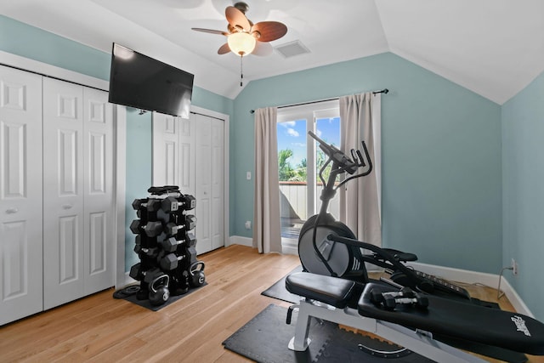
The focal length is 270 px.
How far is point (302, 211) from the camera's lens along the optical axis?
4000mm

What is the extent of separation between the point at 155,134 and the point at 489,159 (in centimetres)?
362

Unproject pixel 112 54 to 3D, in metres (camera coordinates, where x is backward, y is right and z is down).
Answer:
(-2.38, -1.41, -1.12)

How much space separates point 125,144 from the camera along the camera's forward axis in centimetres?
285

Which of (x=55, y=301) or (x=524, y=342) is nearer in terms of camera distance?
(x=524, y=342)

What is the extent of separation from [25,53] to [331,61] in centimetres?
314

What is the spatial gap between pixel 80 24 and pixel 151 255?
7.14 feet

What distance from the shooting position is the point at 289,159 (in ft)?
13.3

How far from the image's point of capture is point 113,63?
7.92 ft

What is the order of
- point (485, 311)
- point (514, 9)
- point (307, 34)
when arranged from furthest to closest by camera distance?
point (307, 34) > point (514, 9) > point (485, 311)

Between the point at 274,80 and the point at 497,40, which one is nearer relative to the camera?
the point at 497,40

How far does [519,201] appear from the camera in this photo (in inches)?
89.3

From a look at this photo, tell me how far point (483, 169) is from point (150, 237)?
338 cm

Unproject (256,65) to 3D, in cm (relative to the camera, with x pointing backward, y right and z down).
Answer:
(-375, -22, -161)

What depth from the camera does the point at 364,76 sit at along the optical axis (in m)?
3.36

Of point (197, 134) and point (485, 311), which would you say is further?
point (197, 134)

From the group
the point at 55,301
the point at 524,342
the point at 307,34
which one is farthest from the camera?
the point at 307,34

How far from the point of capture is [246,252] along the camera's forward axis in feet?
13.0

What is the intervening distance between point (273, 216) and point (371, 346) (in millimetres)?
2330

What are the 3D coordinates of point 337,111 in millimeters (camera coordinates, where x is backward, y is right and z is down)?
(-3625, 885, -936)

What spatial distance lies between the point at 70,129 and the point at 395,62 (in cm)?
347

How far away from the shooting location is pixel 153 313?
227cm

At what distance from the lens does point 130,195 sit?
292cm
